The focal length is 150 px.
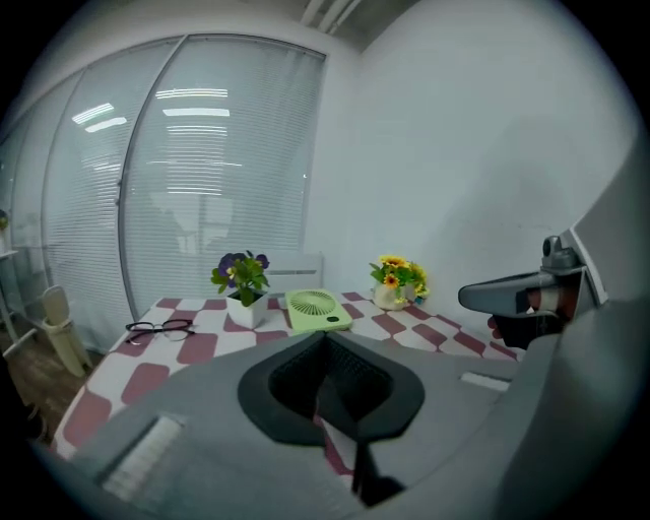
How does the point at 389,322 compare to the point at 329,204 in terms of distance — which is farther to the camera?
the point at 329,204

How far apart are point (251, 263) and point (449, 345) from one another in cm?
46.9

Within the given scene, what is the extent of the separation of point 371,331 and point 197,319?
392mm

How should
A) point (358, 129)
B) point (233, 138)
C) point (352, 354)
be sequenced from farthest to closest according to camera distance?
point (358, 129) → point (233, 138) → point (352, 354)

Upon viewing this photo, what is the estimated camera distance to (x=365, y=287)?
776 millimetres

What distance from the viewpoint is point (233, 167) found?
0.636 m

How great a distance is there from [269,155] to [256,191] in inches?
8.17

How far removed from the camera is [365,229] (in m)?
0.782

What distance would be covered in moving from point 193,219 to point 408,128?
3.557ft

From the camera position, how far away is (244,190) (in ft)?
2.249

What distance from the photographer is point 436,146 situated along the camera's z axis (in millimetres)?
404

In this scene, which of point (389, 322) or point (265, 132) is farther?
point (265, 132)

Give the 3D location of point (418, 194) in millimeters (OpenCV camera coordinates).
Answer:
(350, -239, 495)

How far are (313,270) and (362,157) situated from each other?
72.9cm

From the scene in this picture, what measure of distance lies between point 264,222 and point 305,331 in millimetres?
649

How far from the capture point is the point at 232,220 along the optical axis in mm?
692

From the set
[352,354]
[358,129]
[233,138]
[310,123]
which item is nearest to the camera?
[352,354]

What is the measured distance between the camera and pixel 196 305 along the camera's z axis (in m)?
0.316

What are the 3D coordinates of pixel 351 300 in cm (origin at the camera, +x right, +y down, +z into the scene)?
(8.7, 13.6, 48.5)

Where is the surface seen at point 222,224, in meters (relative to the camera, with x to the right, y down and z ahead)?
(-0.513, -0.169, 0.677)

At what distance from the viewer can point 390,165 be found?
610 mm

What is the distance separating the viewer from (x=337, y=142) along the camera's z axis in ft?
2.639

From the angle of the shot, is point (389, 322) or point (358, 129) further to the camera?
point (358, 129)
